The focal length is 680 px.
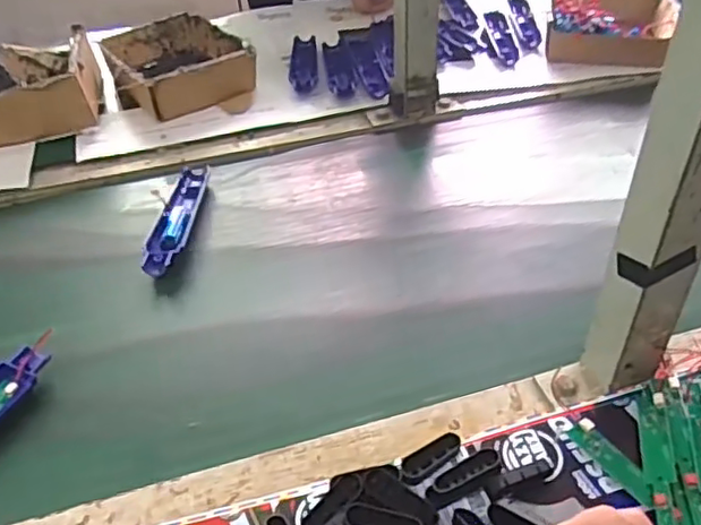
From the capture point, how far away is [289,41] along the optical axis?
1.02 m

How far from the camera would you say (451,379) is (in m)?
0.57

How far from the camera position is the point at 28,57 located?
3.091 ft

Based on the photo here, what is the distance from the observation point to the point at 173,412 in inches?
21.10

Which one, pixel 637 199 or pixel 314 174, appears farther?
pixel 314 174

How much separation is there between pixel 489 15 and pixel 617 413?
2.468 ft

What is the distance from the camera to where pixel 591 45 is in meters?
0.92

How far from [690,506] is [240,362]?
1.117 ft

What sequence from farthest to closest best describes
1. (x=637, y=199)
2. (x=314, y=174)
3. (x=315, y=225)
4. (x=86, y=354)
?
(x=314, y=174) → (x=315, y=225) → (x=86, y=354) → (x=637, y=199)

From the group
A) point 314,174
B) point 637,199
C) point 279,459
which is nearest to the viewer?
point 637,199

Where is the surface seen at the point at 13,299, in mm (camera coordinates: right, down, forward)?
(-317, 35, 649)

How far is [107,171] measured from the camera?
0.79 m

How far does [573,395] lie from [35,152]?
66.5 centimetres

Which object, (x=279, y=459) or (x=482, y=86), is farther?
(x=482, y=86)

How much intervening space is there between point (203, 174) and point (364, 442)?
391mm

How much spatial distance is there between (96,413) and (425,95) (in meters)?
0.53

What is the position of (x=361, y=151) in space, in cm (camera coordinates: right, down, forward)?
(1.4, -13.4, 81.6)

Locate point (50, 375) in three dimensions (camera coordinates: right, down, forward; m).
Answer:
(-0.239, 0.090, 0.548)

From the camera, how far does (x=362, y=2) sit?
3.593 feet

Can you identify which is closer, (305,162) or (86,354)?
(86,354)

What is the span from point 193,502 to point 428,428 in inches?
6.86

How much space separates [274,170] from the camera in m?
0.78

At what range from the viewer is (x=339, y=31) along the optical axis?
1.05 meters
